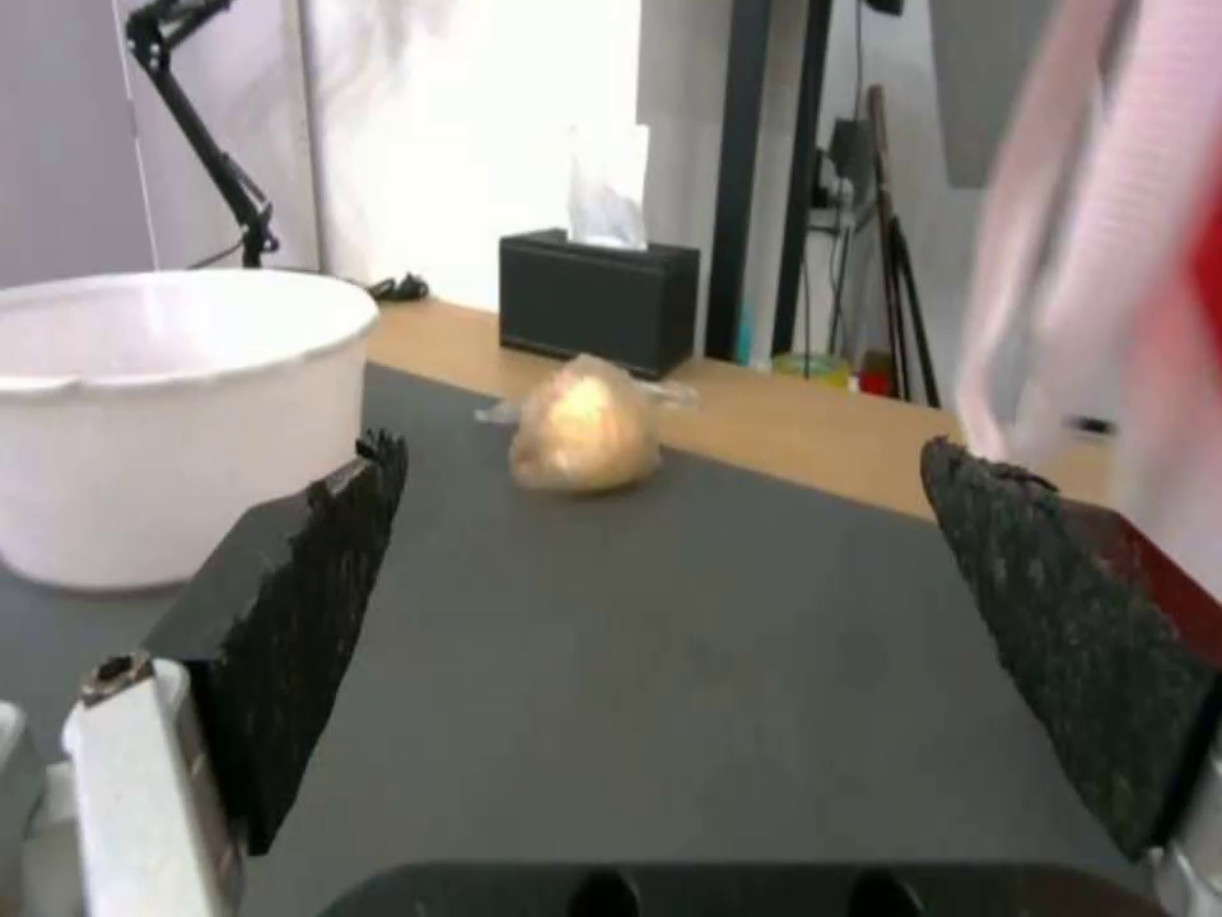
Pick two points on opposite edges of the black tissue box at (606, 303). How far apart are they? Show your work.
Physical size ~ 22.7 cm
Edges: (500, 288), (695, 317)
Apparent size = sqrt((695 - 500)**2 + (317 - 288)**2) = 197 px
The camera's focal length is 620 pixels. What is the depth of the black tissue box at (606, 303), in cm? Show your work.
Distance from the camera = focal length * physical size / apparent size = 620 * 22.7 / 197 = 71.4 cm
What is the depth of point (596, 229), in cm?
70.4
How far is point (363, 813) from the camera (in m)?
0.245
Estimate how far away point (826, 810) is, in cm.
25.7
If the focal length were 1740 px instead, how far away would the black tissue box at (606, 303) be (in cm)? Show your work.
Distance from the camera = focal length * physical size / apparent size = 1740 * 22.7 / 197 = 200.5 cm
